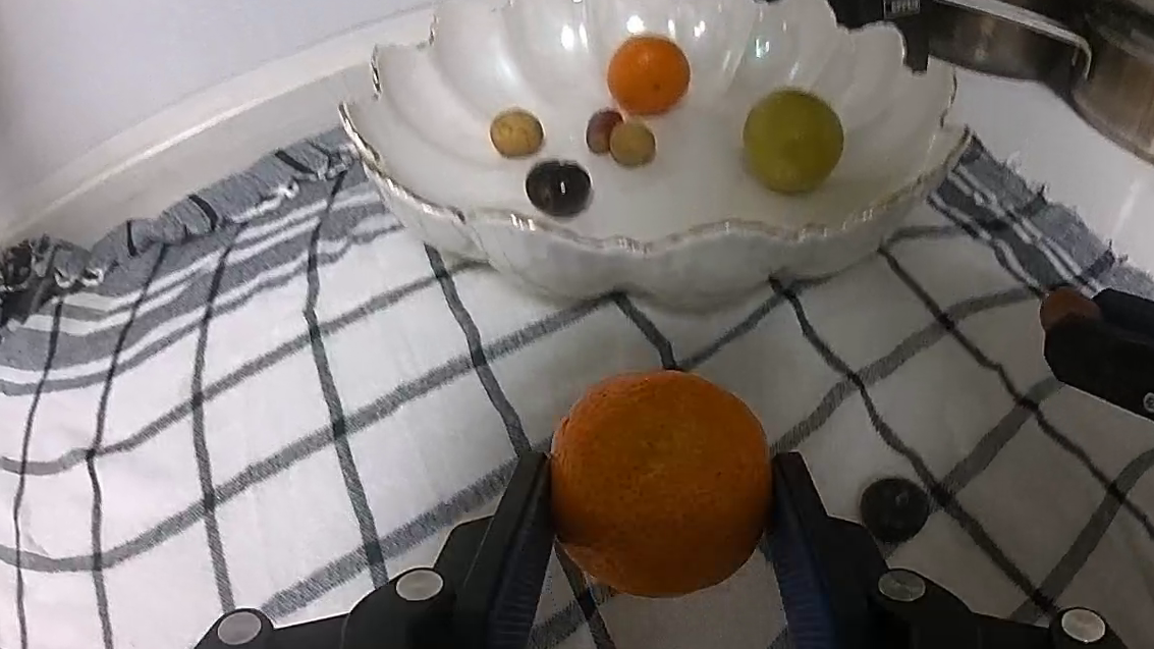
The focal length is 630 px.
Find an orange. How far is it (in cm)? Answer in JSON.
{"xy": [663, 491], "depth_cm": 10.1}
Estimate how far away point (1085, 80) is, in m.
0.394
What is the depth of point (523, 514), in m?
0.092
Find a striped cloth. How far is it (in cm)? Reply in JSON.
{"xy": [261, 399], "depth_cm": 21.5}
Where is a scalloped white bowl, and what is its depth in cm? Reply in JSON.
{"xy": [663, 207], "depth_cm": 29.0}
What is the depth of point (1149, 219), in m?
0.317
